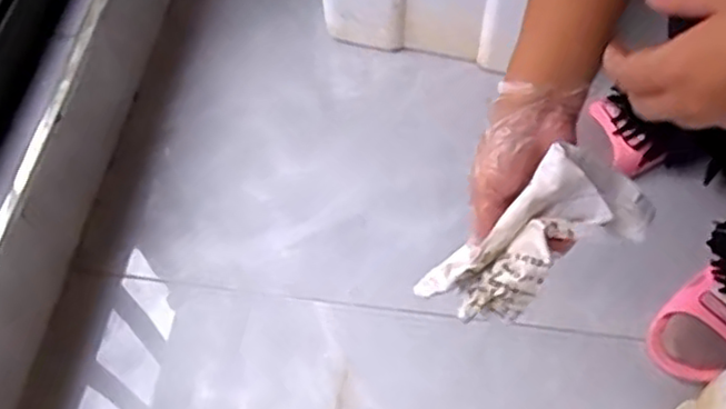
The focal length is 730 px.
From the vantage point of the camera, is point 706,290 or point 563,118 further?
point 706,290

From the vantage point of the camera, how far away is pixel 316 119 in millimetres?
856

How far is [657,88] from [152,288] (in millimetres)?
548

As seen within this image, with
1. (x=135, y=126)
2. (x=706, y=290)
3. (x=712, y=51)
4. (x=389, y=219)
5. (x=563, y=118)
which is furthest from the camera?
(x=135, y=126)

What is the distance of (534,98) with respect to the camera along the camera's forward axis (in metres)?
0.48

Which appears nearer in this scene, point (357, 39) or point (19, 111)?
point (19, 111)

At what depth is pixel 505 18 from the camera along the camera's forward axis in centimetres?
80.3

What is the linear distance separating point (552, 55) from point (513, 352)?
13.33 inches

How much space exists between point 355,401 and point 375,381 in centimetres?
2.6

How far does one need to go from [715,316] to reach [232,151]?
52.7cm

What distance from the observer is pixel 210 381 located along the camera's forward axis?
0.71 metres

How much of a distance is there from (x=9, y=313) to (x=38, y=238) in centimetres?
7.1

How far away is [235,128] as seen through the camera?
2.784 feet

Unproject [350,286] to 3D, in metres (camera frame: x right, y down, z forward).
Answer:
(-0.012, 0.083, 0.746)

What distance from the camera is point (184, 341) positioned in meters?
0.73

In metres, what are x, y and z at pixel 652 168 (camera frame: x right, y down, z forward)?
(0.320, -0.040, 0.800)

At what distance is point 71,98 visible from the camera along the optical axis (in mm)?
716

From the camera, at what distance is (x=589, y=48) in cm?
46.1

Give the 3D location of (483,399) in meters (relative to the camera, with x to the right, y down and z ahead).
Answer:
(0.113, 0.183, 0.688)

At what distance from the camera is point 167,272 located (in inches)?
29.77

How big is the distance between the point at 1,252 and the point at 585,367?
1.782ft

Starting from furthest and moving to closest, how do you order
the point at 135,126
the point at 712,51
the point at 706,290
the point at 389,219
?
1. the point at 135,126
2. the point at 389,219
3. the point at 706,290
4. the point at 712,51

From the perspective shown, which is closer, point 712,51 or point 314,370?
point 712,51
